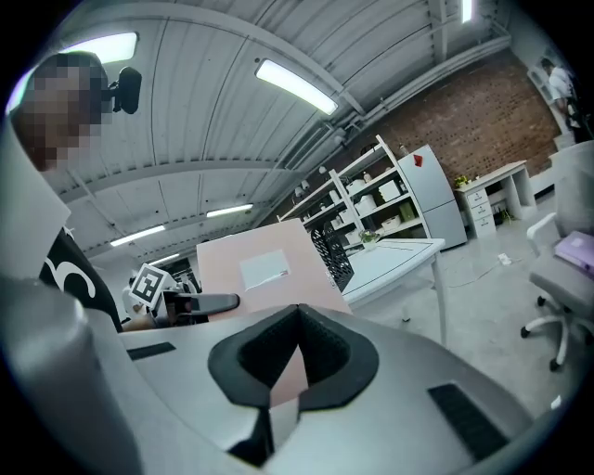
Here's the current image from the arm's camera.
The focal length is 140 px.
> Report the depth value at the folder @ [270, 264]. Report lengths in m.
Around 0.27 meters.
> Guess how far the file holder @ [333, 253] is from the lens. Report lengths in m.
Around 0.62 meters.
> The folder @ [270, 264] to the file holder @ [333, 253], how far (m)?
Around 0.41 meters.
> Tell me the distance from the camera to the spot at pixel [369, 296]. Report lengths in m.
Around 0.47 meters.
